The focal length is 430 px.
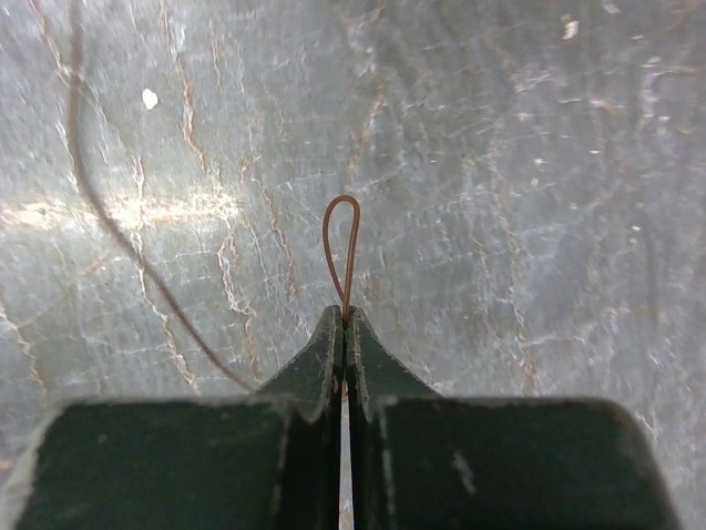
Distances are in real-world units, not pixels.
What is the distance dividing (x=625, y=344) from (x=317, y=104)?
23.9 cm

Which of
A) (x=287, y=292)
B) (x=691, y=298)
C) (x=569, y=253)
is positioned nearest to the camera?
(x=287, y=292)

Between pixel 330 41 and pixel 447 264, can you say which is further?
pixel 447 264

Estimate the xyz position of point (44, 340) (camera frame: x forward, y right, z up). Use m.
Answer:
(0.213, -0.154, -0.038)

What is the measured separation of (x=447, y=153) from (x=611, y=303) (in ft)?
0.468

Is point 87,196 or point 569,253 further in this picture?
point 569,253

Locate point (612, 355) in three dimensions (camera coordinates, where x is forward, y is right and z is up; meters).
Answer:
(0.275, 0.166, -0.058)

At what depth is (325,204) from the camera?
217mm

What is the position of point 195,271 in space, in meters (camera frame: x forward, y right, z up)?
(0.216, -0.079, -0.003)

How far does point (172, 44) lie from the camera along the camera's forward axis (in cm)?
18.6

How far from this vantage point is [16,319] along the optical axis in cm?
20.8

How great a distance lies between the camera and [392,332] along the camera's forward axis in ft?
0.799

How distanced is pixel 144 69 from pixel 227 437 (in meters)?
0.200

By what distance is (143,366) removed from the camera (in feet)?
0.739

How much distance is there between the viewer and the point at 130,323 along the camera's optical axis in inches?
8.57

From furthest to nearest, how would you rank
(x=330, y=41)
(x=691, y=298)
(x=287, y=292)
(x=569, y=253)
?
1. (x=691, y=298)
2. (x=569, y=253)
3. (x=287, y=292)
4. (x=330, y=41)

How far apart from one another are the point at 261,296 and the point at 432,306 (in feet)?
0.310

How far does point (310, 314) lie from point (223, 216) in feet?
0.223

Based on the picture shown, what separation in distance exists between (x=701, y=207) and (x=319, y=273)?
8.98 inches

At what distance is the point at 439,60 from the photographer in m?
0.206

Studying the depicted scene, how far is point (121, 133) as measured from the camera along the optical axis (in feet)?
0.631

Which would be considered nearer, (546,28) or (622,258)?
(546,28)

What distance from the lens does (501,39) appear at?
20.8 centimetres
